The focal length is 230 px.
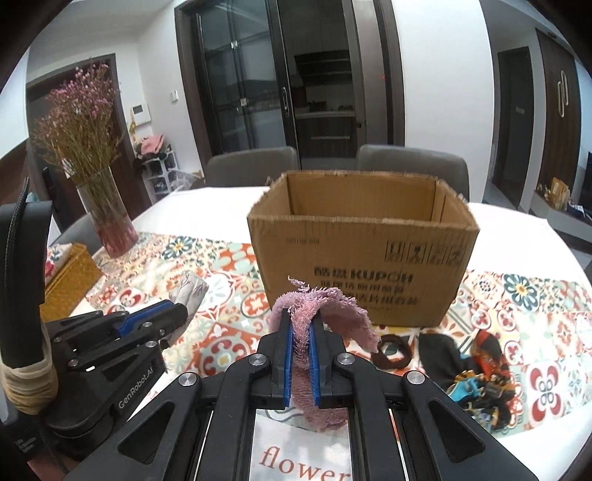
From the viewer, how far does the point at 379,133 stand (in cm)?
134.7

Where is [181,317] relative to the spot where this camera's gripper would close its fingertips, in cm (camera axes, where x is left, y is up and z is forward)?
(9.4, -1.2, 2.8)

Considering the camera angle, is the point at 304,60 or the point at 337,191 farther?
the point at 304,60

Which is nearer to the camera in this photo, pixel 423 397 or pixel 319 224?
pixel 423 397

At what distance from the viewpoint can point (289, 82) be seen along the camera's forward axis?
121.6 cm

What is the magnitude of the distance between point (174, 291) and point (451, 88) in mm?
1518

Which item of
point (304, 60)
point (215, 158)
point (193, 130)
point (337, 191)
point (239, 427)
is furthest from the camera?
point (304, 60)

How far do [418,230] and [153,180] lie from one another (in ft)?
7.245

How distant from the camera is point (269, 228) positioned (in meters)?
0.219

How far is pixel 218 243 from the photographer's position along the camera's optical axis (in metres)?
0.484

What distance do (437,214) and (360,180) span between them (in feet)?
0.409

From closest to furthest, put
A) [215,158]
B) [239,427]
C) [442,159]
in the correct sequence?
[239,427], [442,159], [215,158]

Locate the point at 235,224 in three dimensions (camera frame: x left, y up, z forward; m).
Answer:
(0.156, 0.076, 0.543)

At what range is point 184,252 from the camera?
0.477m

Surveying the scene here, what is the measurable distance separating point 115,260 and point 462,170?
41.67 inches

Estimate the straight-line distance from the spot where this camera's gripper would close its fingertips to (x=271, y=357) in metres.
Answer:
0.051

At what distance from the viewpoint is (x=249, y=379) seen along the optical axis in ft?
0.212

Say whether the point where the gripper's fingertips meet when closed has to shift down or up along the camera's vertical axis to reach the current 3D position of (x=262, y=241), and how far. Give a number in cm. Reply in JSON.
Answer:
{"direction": "up", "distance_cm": 5.0}

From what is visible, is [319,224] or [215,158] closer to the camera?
[319,224]

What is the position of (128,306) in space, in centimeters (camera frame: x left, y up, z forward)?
(33.8, -10.3, 35.2)

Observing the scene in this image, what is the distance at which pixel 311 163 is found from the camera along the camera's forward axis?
324.7 centimetres

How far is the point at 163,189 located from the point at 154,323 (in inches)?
81.18

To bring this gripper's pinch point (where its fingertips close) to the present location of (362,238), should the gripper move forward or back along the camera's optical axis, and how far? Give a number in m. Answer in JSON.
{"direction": "forward", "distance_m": 0.070}

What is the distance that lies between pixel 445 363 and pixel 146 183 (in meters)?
2.350

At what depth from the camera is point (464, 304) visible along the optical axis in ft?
0.894

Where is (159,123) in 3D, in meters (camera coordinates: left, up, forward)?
(1.283, 1.207, 1.545)

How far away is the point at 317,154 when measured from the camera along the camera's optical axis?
3314 mm
